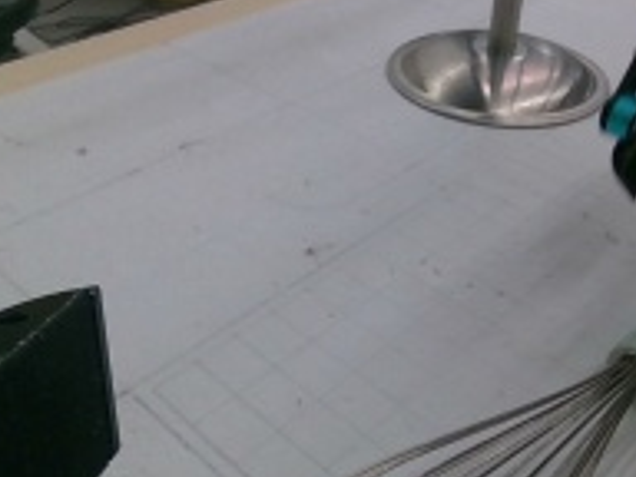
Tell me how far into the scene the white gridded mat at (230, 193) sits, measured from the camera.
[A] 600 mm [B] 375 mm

B

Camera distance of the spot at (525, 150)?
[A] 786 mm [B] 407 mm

B

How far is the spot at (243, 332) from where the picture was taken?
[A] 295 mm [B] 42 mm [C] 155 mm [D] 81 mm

A

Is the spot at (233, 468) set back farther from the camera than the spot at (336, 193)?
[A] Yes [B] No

B

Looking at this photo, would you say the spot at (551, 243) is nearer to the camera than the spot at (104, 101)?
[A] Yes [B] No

A

